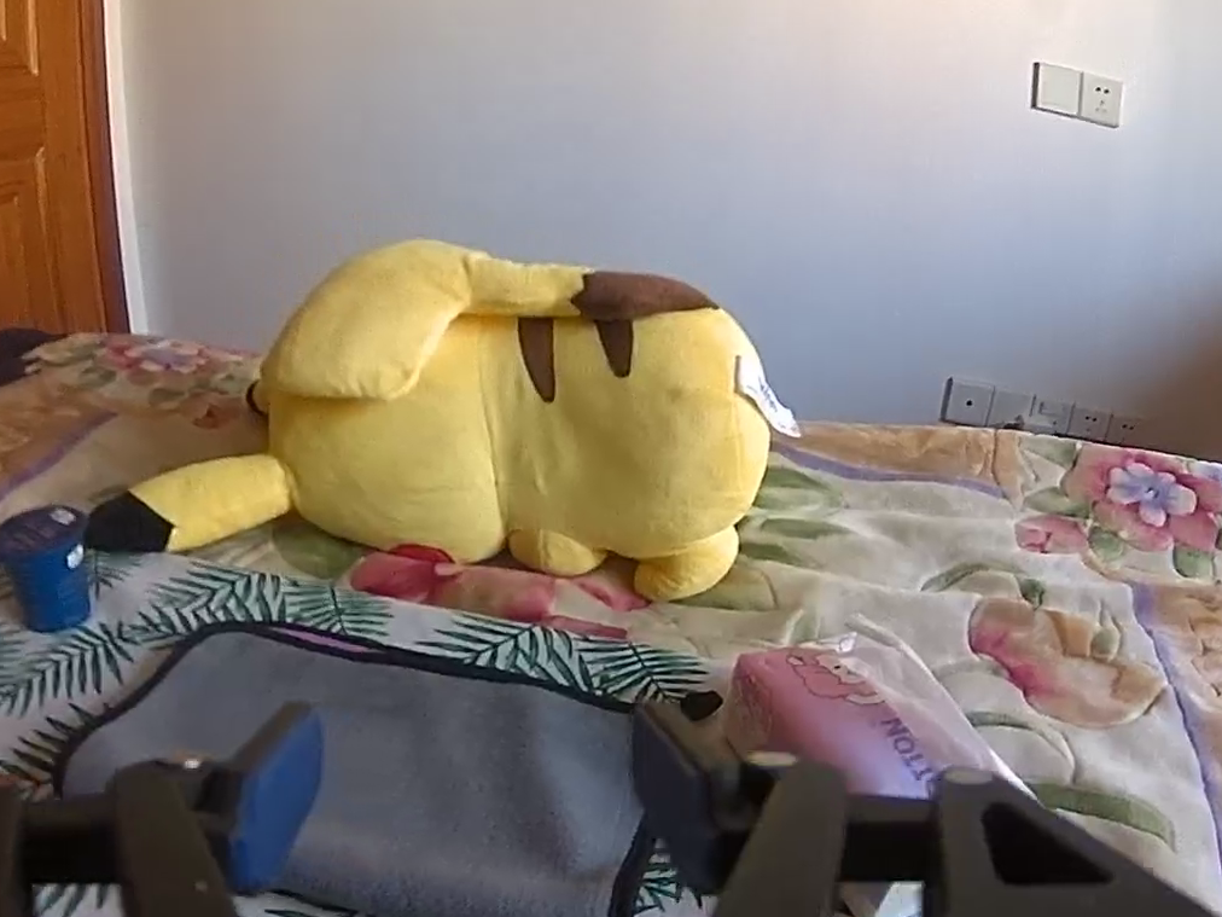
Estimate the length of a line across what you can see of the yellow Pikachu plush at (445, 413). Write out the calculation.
Real size: about 22.1 cm
Edges: (433, 546), (461, 248)
Apparent size = sqrt((461 - 433)^2 + (546 - 248)^2) = 299 px
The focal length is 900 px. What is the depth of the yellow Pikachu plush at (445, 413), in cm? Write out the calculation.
Depth = focal length * real size / apparent size = 900 * 22.1 / 299 = 66.5 cm
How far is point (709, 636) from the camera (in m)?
0.597
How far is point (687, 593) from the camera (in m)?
0.635
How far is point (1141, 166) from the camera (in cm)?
115.1
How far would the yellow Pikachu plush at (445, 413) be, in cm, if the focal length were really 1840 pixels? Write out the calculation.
Depth = focal length * real size / apparent size = 1840 * 22.1 / 299 = 136.0 cm
